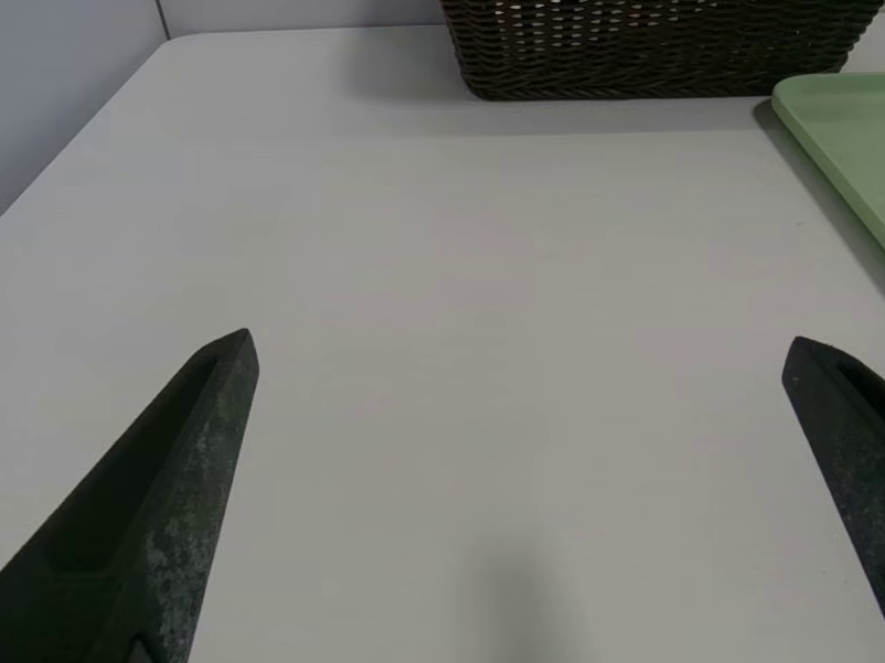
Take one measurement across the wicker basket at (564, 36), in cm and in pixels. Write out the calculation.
Actual size ≈ 23.7 cm
Edge pixels: (452, 36), (859, 36)
Size in the image = 859 - 452 = 407 px
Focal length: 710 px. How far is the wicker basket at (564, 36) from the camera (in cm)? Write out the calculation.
Distance = focal length * actual size / size in the image = 710 * 23.7 / 407 = 41.3 cm
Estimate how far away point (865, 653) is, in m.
0.183
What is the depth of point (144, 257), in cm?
33.4
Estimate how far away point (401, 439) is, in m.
0.244
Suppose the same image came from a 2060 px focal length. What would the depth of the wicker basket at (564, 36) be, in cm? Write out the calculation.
Distance = focal length * actual size / size in the image = 2060 * 23.7 / 407 = 120.0 cm
